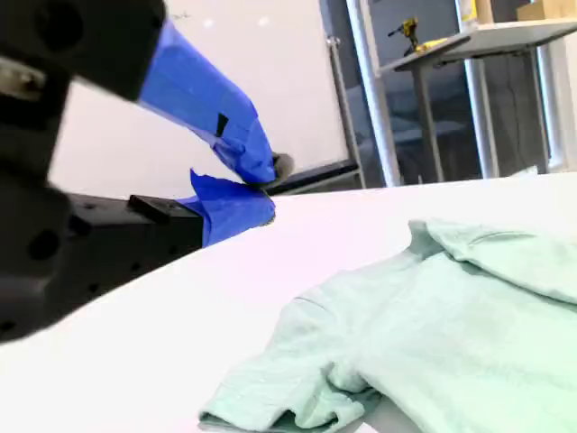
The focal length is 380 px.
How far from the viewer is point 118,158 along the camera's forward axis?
2.164 ft

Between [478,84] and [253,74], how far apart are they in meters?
1.027

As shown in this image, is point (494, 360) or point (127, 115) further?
point (127, 115)

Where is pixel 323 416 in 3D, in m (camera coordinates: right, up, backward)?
(0.005, -0.075, -0.130)

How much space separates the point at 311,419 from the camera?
0.130m

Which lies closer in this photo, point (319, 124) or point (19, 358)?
point (19, 358)

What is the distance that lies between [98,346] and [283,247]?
7.40 inches

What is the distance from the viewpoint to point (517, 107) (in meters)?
1.590

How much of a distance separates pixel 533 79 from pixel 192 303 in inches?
69.65

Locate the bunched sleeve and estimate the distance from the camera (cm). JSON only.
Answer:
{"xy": [288, 388], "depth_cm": 14.7}

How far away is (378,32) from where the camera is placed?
1.385 metres

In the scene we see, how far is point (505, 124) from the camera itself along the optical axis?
1.578 metres

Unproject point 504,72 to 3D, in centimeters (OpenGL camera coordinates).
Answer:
(76.2, 58.5, -154.2)

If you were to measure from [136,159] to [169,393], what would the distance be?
58.9 cm

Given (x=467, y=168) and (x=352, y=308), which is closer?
(x=352, y=308)

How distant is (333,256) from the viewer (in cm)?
31.8

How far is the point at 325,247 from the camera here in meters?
0.352

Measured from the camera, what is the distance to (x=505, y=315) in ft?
0.539
